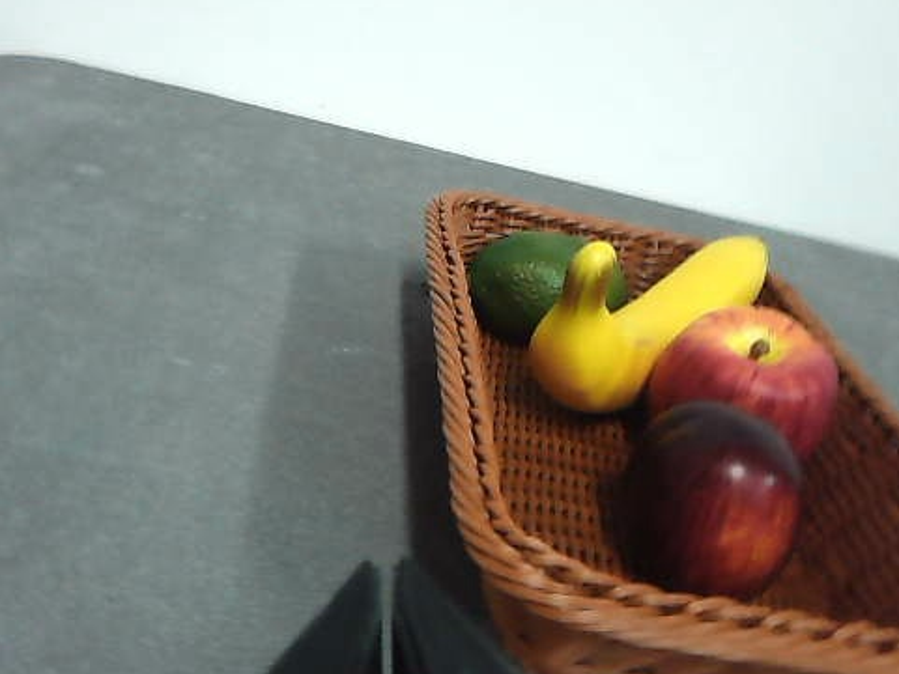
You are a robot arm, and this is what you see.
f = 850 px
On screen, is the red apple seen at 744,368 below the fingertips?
no
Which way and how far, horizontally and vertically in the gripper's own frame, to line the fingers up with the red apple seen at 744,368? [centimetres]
right: 13.6 cm / down: 3.9 cm
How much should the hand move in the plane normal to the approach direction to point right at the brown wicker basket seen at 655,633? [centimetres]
right: 6.8 cm / down: 6.8 cm
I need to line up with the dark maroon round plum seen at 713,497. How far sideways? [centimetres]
right: 10.2 cm
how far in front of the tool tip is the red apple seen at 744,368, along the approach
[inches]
8.0 in
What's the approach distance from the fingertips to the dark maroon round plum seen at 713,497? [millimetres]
136 mm
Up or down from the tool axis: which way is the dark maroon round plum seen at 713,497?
down
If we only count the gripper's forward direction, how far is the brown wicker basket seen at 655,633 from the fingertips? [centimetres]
7.9 cm
